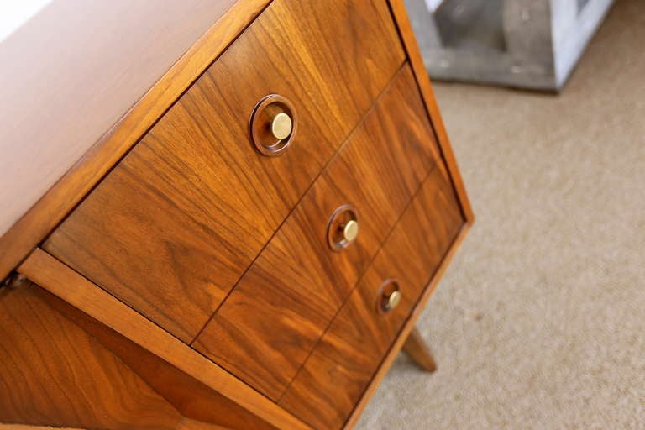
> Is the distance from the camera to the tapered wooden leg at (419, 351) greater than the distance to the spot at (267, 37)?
yes
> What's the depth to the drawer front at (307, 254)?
1.026 meters
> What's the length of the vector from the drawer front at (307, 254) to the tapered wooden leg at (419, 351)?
0.473 meters
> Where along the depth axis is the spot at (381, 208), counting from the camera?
1.126 meters
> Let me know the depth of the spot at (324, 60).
0.992 meters
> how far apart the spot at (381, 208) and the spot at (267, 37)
0.289 meters
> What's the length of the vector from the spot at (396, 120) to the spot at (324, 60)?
0.156 meters
